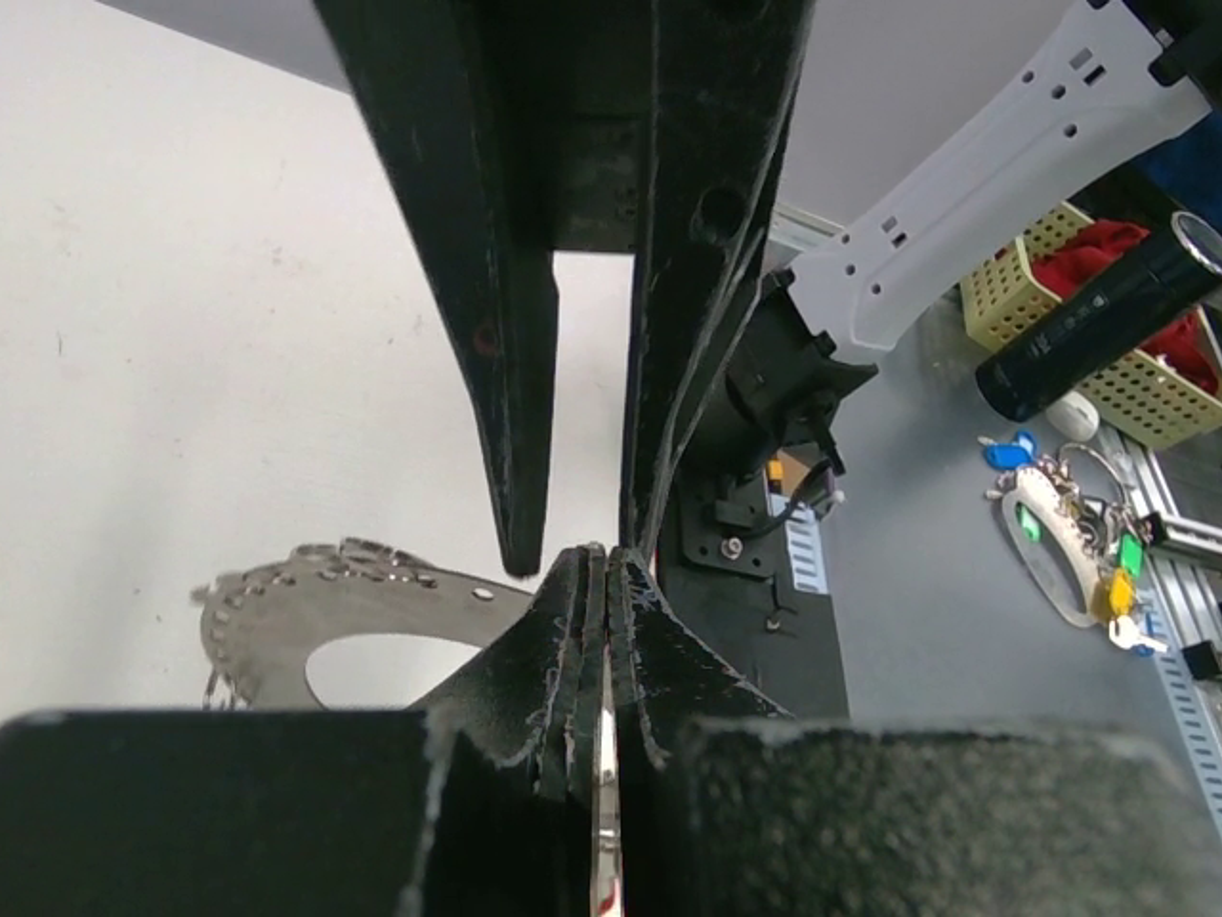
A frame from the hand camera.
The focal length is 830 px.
**Question:** pos of the green tag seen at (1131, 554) relative to cam, x right, y down, z forward, in cm
**Answer:** (46.0, 8.0, 73.4)

**Question:** Where is the black cylinder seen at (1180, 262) located with respect to the camera? Answer as x, y, z in cm, with axes x right, y down, z forward.
**Answer:** (43.7, -15.7, 63.4)

